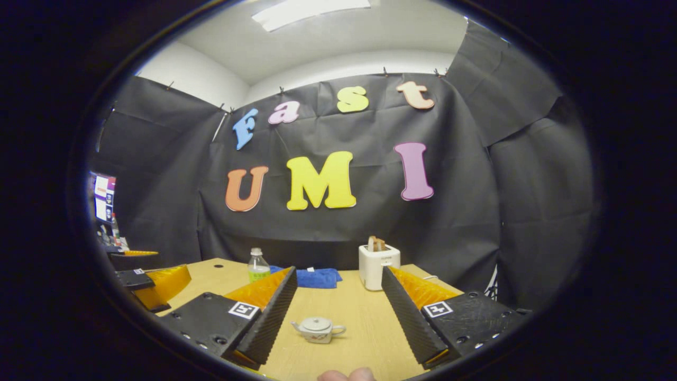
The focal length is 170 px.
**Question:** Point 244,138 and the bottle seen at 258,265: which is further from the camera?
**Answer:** point 244,138

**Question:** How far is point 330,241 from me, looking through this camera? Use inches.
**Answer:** 29.6 in

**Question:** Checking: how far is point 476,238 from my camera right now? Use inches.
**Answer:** 22.3 in

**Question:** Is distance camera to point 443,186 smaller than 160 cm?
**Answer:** yes

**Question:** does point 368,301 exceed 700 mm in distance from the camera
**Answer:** no

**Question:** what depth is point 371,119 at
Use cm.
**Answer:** 85.7 cm

